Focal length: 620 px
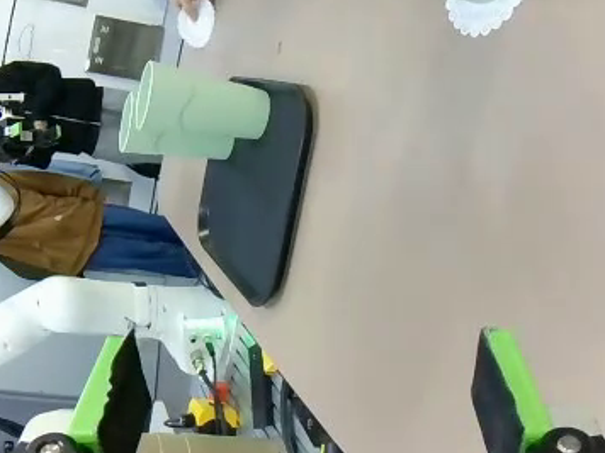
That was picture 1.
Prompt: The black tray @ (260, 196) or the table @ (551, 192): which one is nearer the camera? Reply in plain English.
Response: That would be the table.

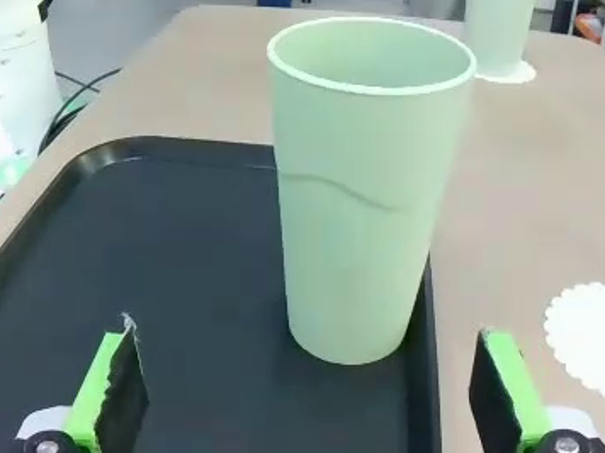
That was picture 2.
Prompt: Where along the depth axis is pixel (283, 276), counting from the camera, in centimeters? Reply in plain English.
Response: Roughly 36.6 cm from the viewpoint.

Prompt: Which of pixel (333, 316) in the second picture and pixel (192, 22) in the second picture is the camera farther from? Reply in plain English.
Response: pixel (192, 22) in the second picture

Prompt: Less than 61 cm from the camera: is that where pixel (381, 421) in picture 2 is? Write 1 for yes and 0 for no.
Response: 1

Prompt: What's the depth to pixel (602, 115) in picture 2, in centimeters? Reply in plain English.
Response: It's 57.9 cm away.

